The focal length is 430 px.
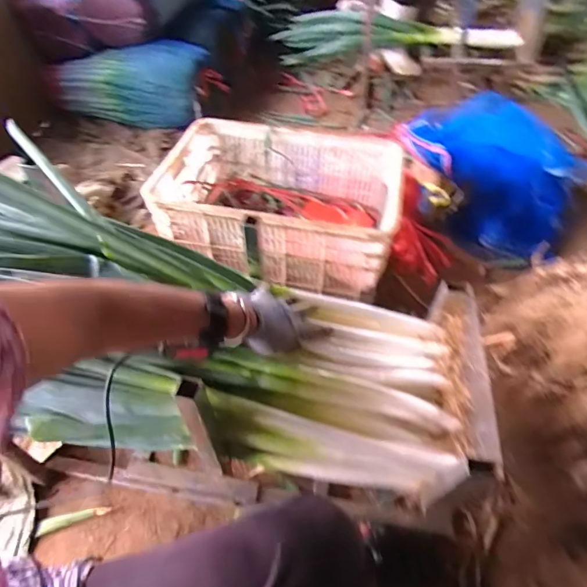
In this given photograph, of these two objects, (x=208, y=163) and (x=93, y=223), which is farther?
(x=208, y=163)

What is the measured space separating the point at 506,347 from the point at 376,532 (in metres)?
0.410

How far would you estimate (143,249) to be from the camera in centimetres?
56.3

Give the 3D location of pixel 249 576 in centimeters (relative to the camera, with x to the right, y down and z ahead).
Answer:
(-3.8, 24.7, 37.0)

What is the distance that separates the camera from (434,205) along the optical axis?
3.821 ft

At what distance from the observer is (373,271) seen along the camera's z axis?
2.813ft

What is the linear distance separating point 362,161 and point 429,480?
2.402 ft

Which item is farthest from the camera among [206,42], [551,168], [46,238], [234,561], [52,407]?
[206,42]

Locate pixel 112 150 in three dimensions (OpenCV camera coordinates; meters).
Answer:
(-0.674, -0.533, 1.583)

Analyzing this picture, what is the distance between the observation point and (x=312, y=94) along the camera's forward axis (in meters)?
1.754

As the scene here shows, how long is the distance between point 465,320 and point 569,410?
201 mm

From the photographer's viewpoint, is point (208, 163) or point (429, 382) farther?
point (208, 163)

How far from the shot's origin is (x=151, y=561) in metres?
0.410

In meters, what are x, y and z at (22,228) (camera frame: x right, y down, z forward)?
(-0.366, -0.088, 0.576)

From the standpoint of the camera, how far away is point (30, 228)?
1.893ft

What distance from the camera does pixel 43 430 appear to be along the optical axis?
51.2 centimetres

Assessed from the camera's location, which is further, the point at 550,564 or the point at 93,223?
the point at 550,564

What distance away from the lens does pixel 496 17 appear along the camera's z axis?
183.0 centimetres

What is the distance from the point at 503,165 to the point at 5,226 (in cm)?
111.2

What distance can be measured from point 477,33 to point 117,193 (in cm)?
136.3

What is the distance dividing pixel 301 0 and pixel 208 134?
1260 mm

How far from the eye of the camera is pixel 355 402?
59.8 cm

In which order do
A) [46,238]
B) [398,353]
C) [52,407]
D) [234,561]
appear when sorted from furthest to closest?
[398,353] → [46,238] → [52,407] → [234,561]
